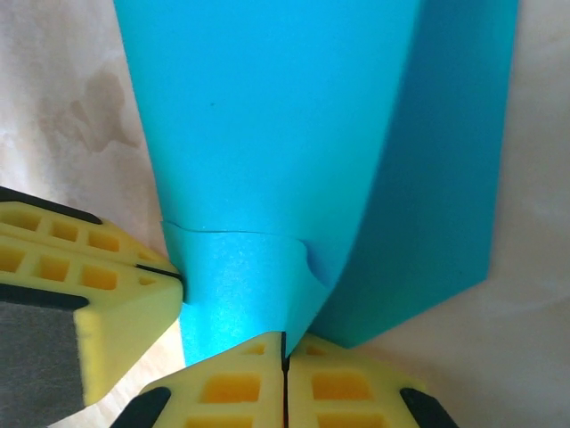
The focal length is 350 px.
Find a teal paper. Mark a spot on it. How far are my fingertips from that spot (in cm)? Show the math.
Where the fingertips would meet: pixel (287, 350), depth ≈ 9.3 cm
Teal paper: pixel (422, 247), depth ≈ 6.8 cm
Forward = object depth − fingertip depth = 6.8 − 9.3 = -2.5 cm
Right of the fingertips ≈ 2.6 cm
Down from the fingertips ≈ -3.0 cm
Total distance = √(forward² + right² + down²) = √((-2.5)² + 2.6² + (-3.0)²) = 4.7 cm
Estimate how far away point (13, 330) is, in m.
0.08
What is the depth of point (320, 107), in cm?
7.2
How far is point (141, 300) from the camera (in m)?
0.10
